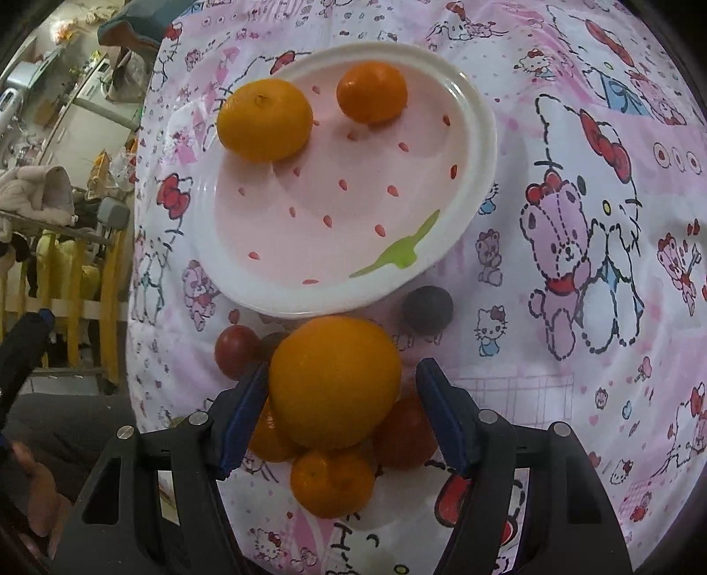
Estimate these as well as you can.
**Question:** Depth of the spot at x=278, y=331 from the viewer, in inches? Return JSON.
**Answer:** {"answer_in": 6.2}

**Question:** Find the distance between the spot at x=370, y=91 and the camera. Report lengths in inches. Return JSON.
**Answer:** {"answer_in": 4.8}

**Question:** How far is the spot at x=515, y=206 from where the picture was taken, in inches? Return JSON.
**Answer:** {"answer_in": 4.0}

